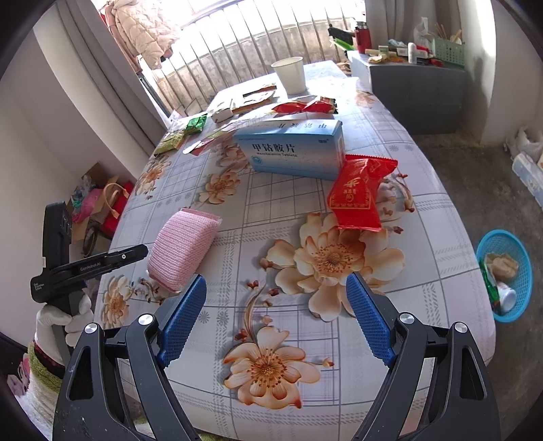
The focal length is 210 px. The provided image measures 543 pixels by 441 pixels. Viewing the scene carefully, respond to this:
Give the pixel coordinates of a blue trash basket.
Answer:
(506, 275)

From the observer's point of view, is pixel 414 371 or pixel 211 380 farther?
pixel 211 380

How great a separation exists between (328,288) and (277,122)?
0.191 m

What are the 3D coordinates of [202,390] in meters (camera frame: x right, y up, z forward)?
(-0.077, -0.171, 0.152)

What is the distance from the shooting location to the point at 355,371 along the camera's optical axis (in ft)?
0.424

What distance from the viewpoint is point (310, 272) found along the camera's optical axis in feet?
0.637

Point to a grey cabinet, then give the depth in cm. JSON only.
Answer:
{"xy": [417, 88], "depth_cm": 62.9}

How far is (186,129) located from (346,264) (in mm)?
505

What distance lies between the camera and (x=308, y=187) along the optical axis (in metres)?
0.254

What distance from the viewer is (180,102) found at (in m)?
1.966

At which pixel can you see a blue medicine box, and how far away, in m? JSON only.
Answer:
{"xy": [292, 149], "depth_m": 0.228}

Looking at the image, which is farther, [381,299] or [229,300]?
[229,300]

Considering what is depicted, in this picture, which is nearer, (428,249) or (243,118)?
(428,249)

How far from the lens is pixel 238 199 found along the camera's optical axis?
0.281 metres

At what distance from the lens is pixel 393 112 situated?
767 millimetres

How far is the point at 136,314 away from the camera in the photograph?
0.746ft

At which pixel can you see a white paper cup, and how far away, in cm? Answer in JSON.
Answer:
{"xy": [290, 75], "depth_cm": 38.5}

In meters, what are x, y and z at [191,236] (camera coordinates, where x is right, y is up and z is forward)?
(-0.100, -0.016, 0.228)

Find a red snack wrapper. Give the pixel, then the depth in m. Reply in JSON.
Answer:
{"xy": [358, 193], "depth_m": 0.179}

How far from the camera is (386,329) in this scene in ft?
0.230

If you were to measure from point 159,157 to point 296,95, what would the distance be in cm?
38.7

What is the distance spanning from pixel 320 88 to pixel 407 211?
38.9cm
